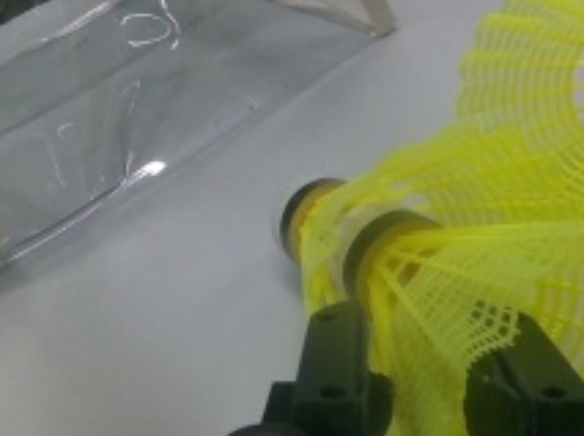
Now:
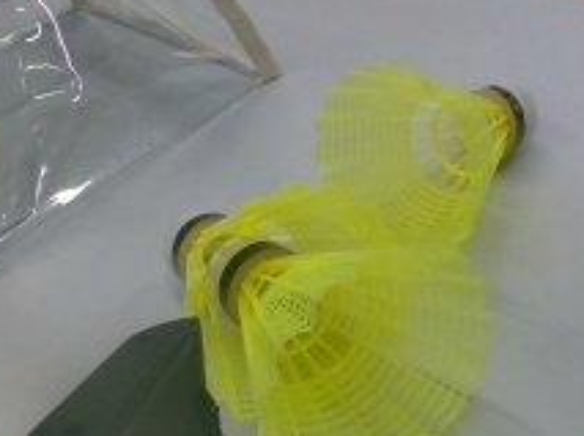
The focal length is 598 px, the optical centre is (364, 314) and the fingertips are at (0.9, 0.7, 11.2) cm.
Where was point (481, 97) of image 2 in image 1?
out of view
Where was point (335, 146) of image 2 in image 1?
[482, 96]
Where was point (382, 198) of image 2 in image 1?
[539, 161]
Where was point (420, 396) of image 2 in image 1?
out of view
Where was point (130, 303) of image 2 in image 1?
[232, 282]
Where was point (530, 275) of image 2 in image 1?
out of view
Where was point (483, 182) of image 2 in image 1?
out of view
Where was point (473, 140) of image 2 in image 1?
out of view
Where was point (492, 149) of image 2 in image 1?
out of view
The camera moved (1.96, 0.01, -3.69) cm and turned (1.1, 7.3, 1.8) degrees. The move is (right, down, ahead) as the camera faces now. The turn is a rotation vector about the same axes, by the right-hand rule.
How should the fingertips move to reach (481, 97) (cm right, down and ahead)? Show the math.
In image 1: out of view, so can't triangulate
Depth ~ 21.0 cm
Right of the camera = (x - centre x) * depth / focal length = (481 - 364) * 21.0 / 598 = 4.1 cm
Down from the camera = (y - centre y) * depth / focal length = (97 - 314) * 21.0 / 598 = -7.6 cm
Offset = (right, down, depth) - fingertips = (4.1, -7.6, 21.0) - (0.9, 0.7, 11.2) = (3.2, -8.3, 9.8) cm
Between the fingers? no
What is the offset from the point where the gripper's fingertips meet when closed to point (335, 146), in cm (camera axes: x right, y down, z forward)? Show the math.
In image 1: (482, 96)
Lens distortion: small
With the camera's turn undone = (482, 96) rotated by (-1.1, -7.3, -1.8) degrees = (397, 110)
Disparity in x = 397 - 335 = 62 px
Pixels from centre = 397 - 364 = 33 px
Depth = (focal length * move right - pixels from centre * move ahead) / disparity = (598 * 1.96 - 33 * (-3.69)) / 62 = (1172.08 - (-121.77)) / 62 = 1293.85 / 62 = 20.9 cm
Right of the camera = (x - centre x) * depth / focal length = (335 - 364) * 20.9 / 598 = -1.0 cm
Down from the camera = (y - centre y) * depth / focal length = (146 - 314) * 20.9 / 598 = -5.9 cm
Offset = (right, down, depth) - fingertips = (-1.0, -5.9, 20.9) - (0.9, 0.7, 11.2) = (-1.9, -6.6, 9.7) cm
Between the fingers? no
